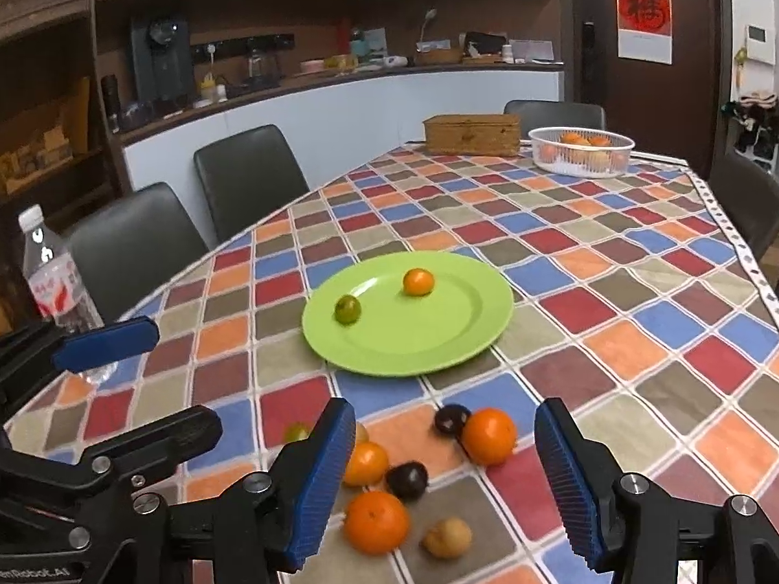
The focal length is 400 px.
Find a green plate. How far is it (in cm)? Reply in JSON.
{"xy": [440, 344], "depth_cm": 37.6}
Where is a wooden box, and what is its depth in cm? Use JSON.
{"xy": [472, 135], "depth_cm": 99.7}
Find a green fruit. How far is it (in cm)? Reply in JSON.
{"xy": [347, 310], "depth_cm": 40.1}
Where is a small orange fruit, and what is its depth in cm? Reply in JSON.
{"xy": [418, 281], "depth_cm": 43.7}
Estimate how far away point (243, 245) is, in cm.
63.6
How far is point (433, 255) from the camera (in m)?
0.501
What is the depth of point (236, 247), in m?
0.628
